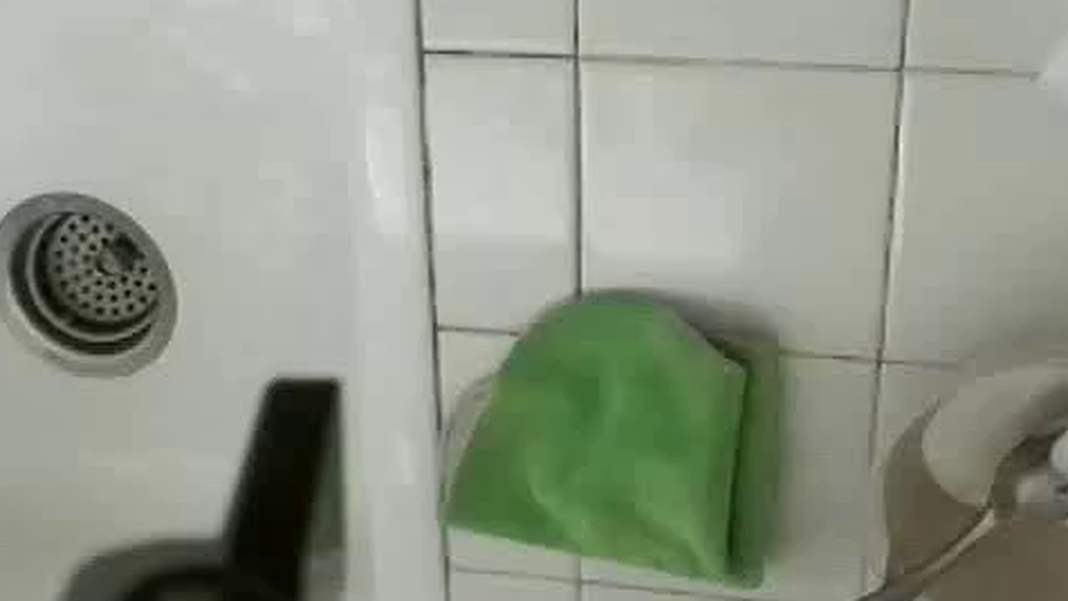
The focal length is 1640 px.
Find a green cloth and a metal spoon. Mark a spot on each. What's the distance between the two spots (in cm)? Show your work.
Green cloth: pixel (618, 467), depth ≈ 62.1 cm
Metal spoon: pixel (1046, 494), depth ≈ 56.9 cm
Gap in the image plane ≈ 14.4 cm
Depth gap = 62.1 − 56.9 = 5.2 cm
Straight-line distance = √(gap in the image plane² + depth gap²) = √(14.4² + 5.2²) = 15.3 cm
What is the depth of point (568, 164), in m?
0.597
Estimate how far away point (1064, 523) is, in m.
0.577
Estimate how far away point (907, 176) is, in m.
0.571
